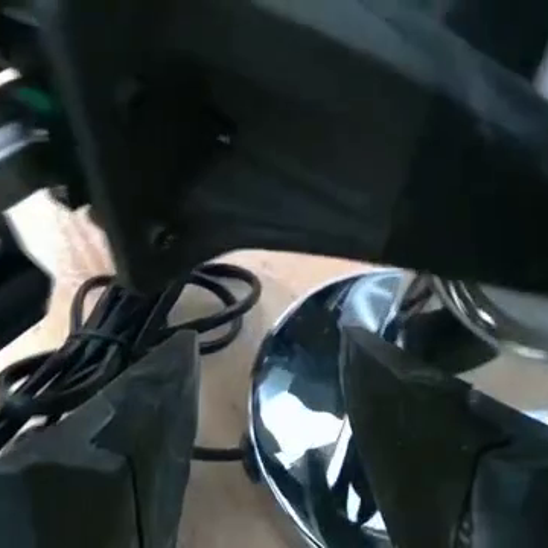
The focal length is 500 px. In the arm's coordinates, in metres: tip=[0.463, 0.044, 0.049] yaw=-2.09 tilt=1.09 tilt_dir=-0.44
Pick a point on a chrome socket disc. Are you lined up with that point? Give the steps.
Chrome socket disc: at (296, 404)
Going straight down, the gripper lands at: (274, 360)
Offset right in the image ≈ 0.004 m
Offset up in the image ≈ 0.015 m (as if seen from straight overhead; perspective puts the point's pixel below the landing spot)
Image right, in the arm's axes = (cos(yaw), sin(yaw)) = (cos(-2.09), sin(-2.09)) = (-0.496, -0.868)
Image up, in the arm's axes = (-sin(yaw), cos(yaw)) = (0.868, -0.496)
Move = offset right · image right + offset up · image up = 0.004 · (-0.496, -0.868) + 0.015 · (0.868, -0.496) = (0.011, -0.011) m
Target = tip + move = (0.463, 0.044) + (0.011, -0.011) = (0.474, 0.033) m
Distance to move = √(0.011² + (-0.011)²) = 0.016 m
Lined up (within 0.02 m)? 0.016 < 0.02, so yes
